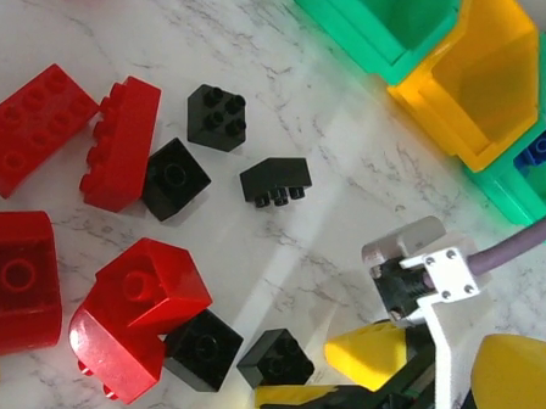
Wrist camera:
The estimated depth of the red bricks at (23, 130) from the camera is 8 in.
Of the surface at (419, 122) and the surface at (117, 387), the camera is farther from the surface at (419, 122).
Between the surface at (7, 347) and the surface at (328, 197), the nearer to the camera turns out to be the surface at (7, 347).
Measured from the camera, the surface at (344, 318) is 13 in away.
The red bricks at (23, 130) lies at a distance from the surface at (293, 113) of about 8 in.
